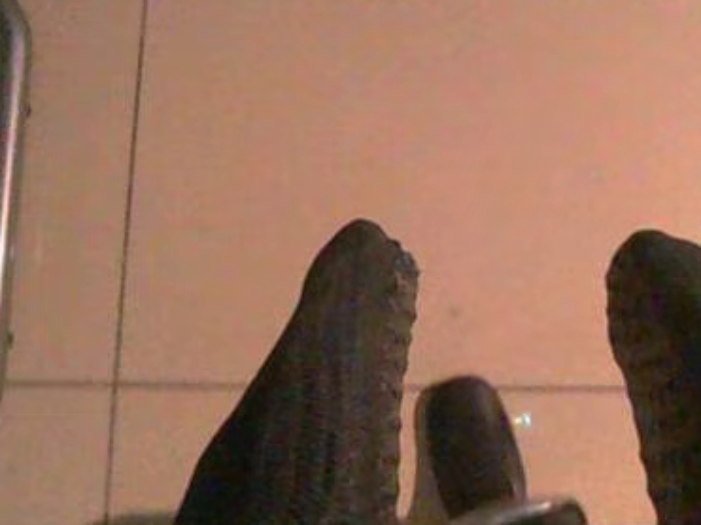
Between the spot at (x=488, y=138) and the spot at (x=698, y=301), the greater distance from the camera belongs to the spot at (x=488, y=138).
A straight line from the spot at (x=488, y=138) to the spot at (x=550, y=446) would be 10.3 inches long.
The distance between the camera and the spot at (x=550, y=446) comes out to 24.4 inches.
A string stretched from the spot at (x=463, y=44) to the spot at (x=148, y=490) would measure 17.9 inches.
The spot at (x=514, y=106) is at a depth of 25.5 inches.
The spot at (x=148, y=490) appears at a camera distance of 25.4 inches.
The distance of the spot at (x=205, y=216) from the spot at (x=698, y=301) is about 24.1 inches.
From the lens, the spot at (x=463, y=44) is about 25.9 inches away.
